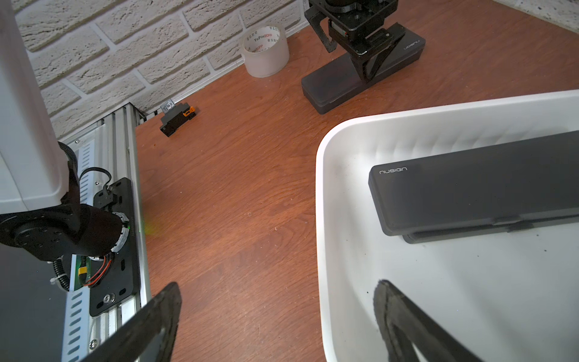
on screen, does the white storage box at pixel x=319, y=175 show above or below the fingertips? Above
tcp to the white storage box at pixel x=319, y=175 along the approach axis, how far ~13.2 cm
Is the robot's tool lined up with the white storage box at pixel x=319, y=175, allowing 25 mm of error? No
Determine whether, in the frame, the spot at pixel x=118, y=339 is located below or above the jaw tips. Below
